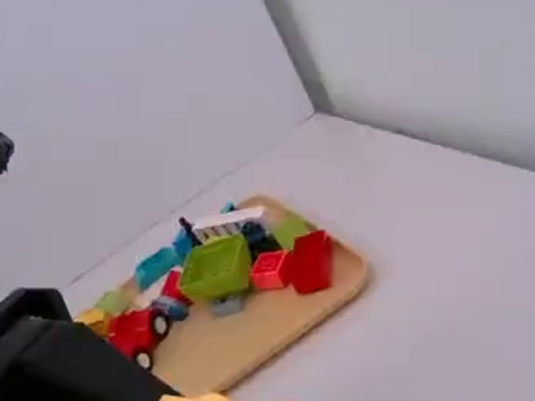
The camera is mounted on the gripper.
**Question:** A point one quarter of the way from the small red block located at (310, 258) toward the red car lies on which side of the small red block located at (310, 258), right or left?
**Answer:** Left

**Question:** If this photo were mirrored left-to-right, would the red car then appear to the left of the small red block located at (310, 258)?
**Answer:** No

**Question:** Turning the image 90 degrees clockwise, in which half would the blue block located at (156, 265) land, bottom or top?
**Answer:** Top

